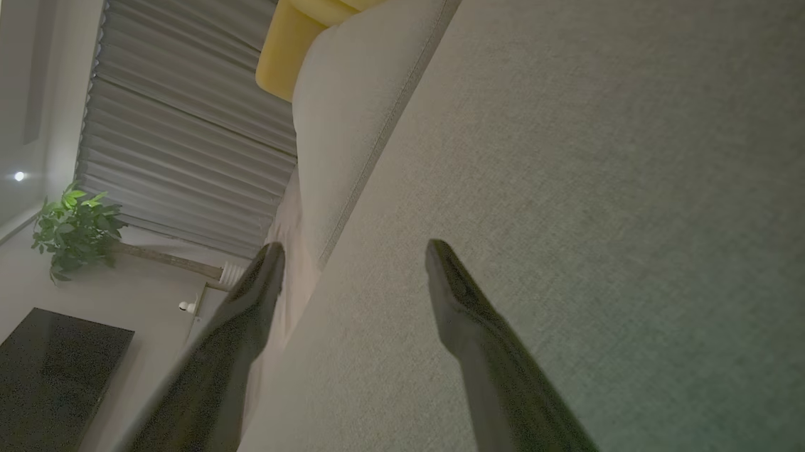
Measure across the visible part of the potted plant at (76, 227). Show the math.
Real size ≈ 66.5 cm
Edges: (64, 191), (88, 264)
Size in pixels = √((88 - 64)² + (264 - 191)²) = 77 px
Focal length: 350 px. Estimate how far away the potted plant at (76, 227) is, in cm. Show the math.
Distance = focal length × real size / size in pixels = 350 × 66.5 / 77 = 302.3 cm
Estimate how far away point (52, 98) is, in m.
3.12
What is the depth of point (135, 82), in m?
3.24
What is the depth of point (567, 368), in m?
0.13
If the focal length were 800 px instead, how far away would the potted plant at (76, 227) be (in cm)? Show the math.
Distance = focal length × real size / size in pixels = 800 × 66.5 / 77 = 690.9 cm
